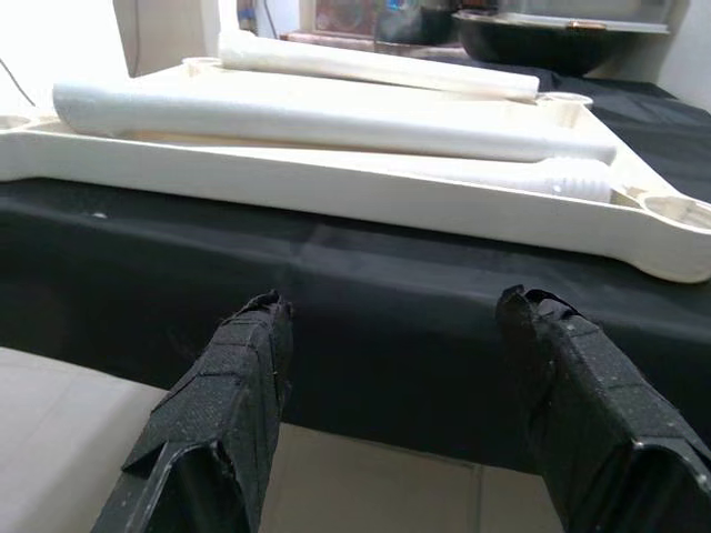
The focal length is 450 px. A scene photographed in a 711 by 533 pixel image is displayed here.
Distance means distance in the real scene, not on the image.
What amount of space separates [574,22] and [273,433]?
1.05 meters

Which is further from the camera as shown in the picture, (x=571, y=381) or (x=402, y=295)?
(x=402, y=295)

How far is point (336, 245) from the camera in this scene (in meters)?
0.26

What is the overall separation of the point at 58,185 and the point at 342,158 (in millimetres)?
194

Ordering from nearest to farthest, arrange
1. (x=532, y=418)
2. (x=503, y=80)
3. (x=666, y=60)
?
(x=532, y=418), (x=503, y=80), (x=666, y=60)

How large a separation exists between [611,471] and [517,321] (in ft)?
0.12

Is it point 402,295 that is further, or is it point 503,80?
point 503,80

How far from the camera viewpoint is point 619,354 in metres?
0.07

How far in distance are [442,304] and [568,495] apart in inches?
6.29

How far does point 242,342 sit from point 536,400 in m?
0.06

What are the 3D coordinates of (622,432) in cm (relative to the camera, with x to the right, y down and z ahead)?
(3.6, 2.3, 6.0)

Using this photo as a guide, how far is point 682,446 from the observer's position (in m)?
0.06

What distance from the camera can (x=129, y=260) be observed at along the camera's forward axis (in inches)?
10.34

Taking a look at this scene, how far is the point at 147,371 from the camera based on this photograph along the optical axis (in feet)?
0.96

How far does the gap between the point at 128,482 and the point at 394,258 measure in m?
0.20

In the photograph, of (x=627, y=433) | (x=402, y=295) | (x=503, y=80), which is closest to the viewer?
(x=627, y=433)

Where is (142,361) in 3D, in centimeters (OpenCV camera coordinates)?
(-13.9, 6.5, 29.0)

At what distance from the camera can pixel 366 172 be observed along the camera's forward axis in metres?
0.27

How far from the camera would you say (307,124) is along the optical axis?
0.29 metres

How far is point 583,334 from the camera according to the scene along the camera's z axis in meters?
0.08

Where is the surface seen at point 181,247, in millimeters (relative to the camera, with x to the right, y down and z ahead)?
(-100, -8, 255)

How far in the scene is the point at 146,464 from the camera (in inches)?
2.30

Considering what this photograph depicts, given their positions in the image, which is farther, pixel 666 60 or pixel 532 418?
pixel 666 60
